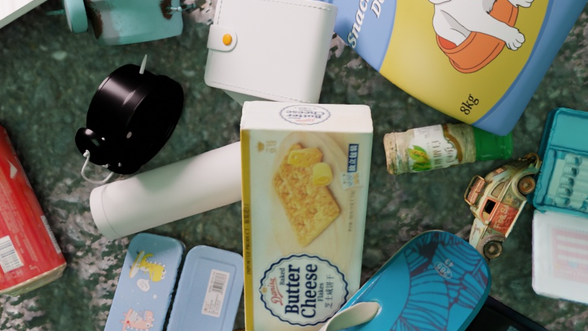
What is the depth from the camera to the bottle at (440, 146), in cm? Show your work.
Edge pixels: (385, 154), (511, 135)
Real size across the line of sight: about 11.5 cm
Size in the image = sqrt((511 - 385)^2 + (154 - 135)^2) = 127 px
Focal length: about 660 px
Depth = focal length * real size / size in the image = 660 * 11.5 / 127 = 59.8 cm
